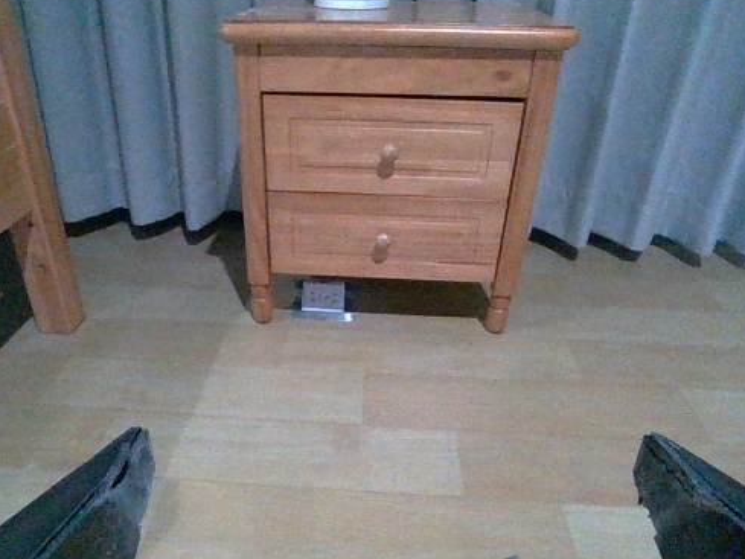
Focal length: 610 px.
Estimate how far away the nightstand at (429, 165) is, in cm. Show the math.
Real span ~ 43.3 cm
Opposite edges: (241, 158), (539, 170)
Apparent span = sqrt((539 - 241)**2 + (170 - 158)**2) = 298 px
Distance from the camera = focal length * real span / apparent span = 610 * 43.3 / 298 = 88.6 cm
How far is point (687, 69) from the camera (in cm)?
104.6
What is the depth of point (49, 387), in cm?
94.6
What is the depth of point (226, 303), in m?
1.16
